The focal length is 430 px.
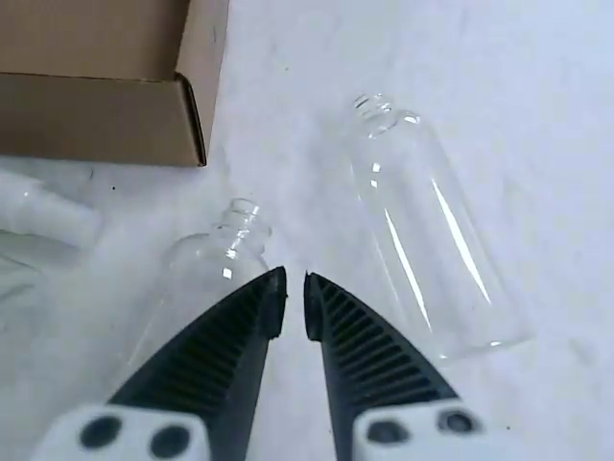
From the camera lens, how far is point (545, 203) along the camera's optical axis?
0.20 metres

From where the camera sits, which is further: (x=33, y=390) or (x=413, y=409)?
(x=33, y=390)

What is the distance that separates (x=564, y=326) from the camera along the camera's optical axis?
0.597 ft

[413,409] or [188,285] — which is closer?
[413,409]

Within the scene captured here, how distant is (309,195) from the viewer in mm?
191

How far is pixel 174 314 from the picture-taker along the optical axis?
167 millimetres

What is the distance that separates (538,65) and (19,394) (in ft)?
0.93

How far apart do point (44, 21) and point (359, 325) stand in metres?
0.21

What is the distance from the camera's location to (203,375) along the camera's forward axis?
3.61 inches

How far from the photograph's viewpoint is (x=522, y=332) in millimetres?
178

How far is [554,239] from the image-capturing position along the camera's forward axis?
19.6 cm

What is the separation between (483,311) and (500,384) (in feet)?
0.09

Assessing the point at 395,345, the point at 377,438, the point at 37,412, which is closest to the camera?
the point at 377,438

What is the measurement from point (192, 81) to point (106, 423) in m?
0.12

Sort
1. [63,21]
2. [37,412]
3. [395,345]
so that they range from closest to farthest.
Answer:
1. [395,345]
2. [37,412]
3. [63,21]

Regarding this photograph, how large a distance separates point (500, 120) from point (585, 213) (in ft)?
0.20

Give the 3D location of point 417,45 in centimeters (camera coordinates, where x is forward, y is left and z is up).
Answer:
(23.3, -5.5, 9.9)

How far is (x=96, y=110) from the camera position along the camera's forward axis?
0.16 metres

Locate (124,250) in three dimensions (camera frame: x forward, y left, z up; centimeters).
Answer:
(17.4, 7.7, -0.8)

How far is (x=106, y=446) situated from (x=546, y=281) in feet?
0.59

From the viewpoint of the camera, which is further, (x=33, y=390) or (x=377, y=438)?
(x=33, y=390)

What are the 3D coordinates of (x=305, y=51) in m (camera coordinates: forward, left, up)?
(0.222, 0.005, 0.092)

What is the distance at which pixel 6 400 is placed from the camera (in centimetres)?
14.4
